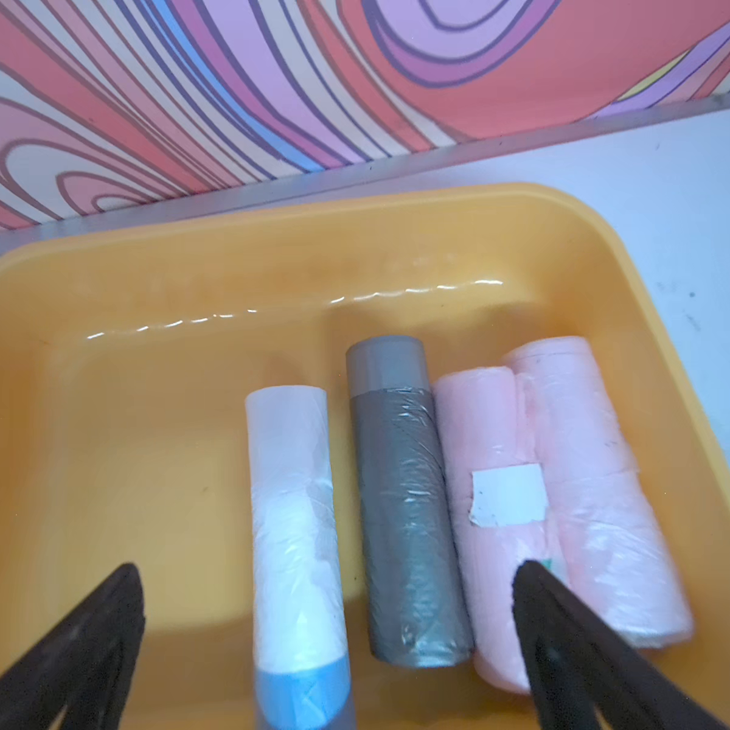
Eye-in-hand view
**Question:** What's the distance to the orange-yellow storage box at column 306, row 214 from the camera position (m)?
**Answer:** Close to 0.219 m.

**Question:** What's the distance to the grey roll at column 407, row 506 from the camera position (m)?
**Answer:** Close to 0.201 m.

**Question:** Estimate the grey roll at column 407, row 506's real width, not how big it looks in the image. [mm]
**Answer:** The grey roll at column 407, row 506: about 43 mm.

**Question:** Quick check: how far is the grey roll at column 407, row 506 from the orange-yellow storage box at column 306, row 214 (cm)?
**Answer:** Roughly 15.1 cm.

